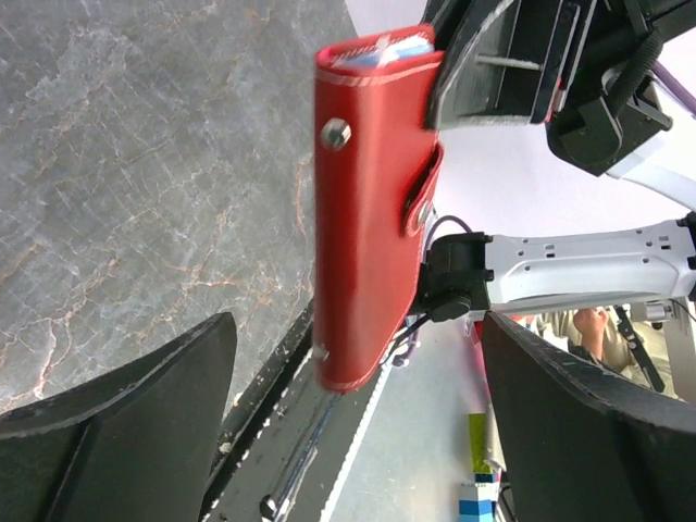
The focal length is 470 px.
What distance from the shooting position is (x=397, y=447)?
57.6 cm

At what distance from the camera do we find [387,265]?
157 mm

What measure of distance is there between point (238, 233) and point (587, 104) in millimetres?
280

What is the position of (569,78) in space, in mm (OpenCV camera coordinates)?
(99, -82, 207)

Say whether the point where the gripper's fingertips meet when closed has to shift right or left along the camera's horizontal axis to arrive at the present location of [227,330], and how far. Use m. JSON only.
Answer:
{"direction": "left", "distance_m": 0.037}

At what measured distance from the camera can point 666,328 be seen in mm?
1040

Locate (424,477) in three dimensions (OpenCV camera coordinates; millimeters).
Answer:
(103, 291, 626)

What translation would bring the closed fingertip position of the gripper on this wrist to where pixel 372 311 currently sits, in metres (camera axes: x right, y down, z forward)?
(0.005, -0.002, 0.006)

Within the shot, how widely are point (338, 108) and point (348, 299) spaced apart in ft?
0.185

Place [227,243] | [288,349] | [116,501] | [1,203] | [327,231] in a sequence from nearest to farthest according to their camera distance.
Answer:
[116,501]
[327,231]
[1,203]
[227,243]
[288,349]

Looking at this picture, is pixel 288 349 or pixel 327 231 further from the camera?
pixel 288 349

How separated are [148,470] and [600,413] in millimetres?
79

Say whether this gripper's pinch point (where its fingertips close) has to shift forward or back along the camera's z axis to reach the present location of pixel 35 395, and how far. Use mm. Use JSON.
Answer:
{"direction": "forward", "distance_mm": 102}

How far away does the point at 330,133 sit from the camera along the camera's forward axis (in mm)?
116

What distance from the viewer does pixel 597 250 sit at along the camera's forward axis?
46.0 centimetres

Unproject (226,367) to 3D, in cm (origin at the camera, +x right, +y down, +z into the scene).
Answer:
(-3.5, 3.0, 13.6)

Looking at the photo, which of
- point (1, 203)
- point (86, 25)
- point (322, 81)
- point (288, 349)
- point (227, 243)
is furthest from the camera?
point (288, 349)

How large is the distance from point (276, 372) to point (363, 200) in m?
0.319

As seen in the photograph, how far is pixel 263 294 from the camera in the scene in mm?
420

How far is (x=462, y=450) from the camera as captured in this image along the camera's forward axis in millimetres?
765

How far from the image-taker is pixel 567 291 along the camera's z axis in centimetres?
48.0

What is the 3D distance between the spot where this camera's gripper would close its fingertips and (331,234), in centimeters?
3.2

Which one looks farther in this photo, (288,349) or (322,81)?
(288,349)

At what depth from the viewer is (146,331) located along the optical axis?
31.5cm

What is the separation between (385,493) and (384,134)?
507 mm

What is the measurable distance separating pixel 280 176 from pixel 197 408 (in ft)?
1.242
